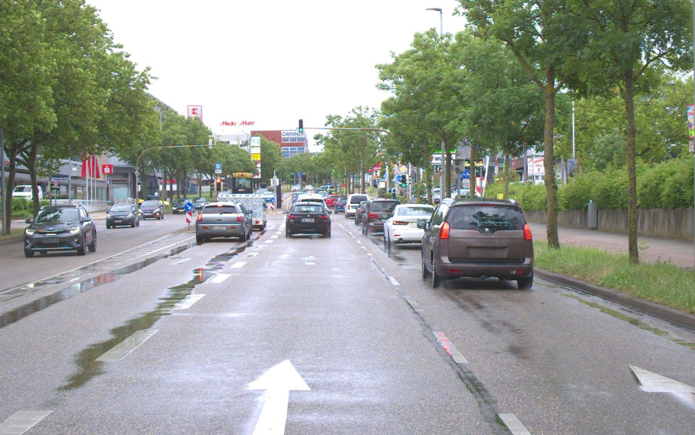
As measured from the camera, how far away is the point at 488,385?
37.0 ft

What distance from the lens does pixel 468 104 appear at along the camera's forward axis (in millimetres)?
48608

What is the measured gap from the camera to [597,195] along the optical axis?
5592cm

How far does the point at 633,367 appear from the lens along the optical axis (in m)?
12.5

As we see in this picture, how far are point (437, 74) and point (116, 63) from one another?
75.2ft

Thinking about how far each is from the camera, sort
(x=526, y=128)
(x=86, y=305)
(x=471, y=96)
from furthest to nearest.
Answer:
(x=471, y=96) > (x=526, y=128) > (x=86, y=305)

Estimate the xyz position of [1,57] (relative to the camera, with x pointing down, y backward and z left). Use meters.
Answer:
(-5.12, -42.80, 11.13)

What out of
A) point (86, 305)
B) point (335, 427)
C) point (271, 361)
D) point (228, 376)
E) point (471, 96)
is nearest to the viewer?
point (335, 427)

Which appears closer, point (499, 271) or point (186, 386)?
point (186, 386)

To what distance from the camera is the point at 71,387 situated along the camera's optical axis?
10817 mm

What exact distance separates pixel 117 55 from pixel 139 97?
233cm

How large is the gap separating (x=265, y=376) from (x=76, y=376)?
166 cm

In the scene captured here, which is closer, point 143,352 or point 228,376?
point 228,376

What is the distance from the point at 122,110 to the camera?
64856 millimetres

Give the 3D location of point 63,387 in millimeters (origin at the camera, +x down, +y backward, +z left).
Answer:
(1402, -11072, 2361)

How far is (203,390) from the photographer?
1097 centimetres

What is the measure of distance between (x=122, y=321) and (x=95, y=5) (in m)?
39.2

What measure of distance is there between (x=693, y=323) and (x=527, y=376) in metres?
5.85

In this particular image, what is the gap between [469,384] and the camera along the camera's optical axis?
11.3 meters

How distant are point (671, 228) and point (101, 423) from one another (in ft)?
123

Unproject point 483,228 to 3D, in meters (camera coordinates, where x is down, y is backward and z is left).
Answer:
(0.19, -23.09, -2.36)

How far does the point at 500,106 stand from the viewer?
39.8 metres

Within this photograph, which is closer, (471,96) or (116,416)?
(116,416)
